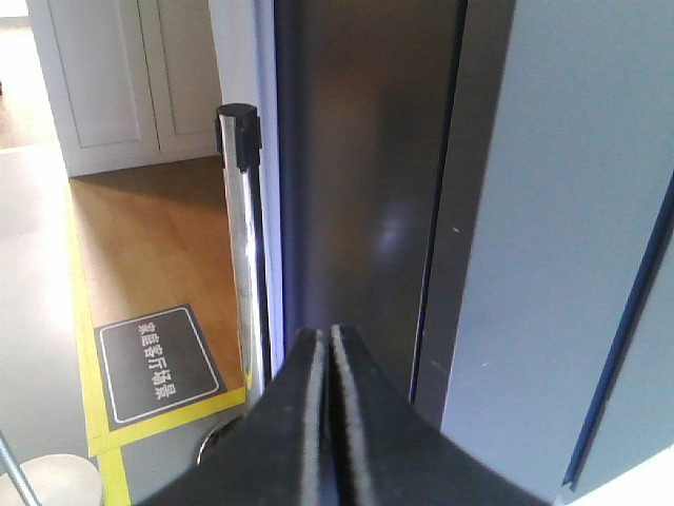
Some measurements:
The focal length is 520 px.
**Question:** From where this photo was taken, how far away is the fridge at pixel (358, 189)? [cm] No need to be exact. Don't use digits.
**Answer:** eighty-eight centimetres

**Question:** Which is closer to the camera if you compare the spot at pixel (593, 478) and the spot at pixel (530, 71)?
**Answer:** the spot at pixel (530, 71)

**Question:** The spot at pixel (68, 31) from the spot at pixel (593, 478), distance? [cm] No need to be exact. Don't use digits.
**Answer:** two hundred forty-nine centimetres

**Question:** Need depth of the spot at pixel (68, 31) from the camera. [cm] No need to be exact. Don't use digits.
**Answer:** two hundred twenty-nine centimetres

